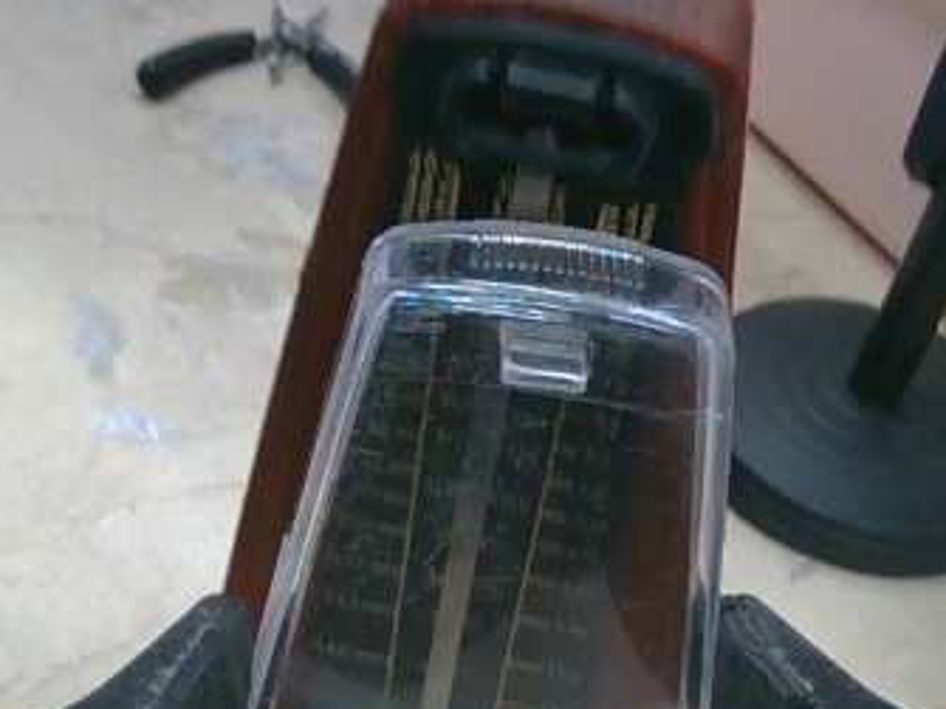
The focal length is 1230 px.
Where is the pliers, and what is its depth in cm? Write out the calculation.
Location: (295, 38)
Edge pixels: (159, 51), (343, 54)
Span in the image = sqrt((343 - 159)**2 + (54 - 51)**2) = 184 px
True span ~ 7.0 cm
Depth = focal length * true span / span in the image = 1230 * 7.0 / 184 = 46.8 cm
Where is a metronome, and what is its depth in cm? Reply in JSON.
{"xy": [478, 543], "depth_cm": 12.9}
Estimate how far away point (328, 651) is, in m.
0.135
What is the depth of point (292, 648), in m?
0.135
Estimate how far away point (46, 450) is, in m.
0.336
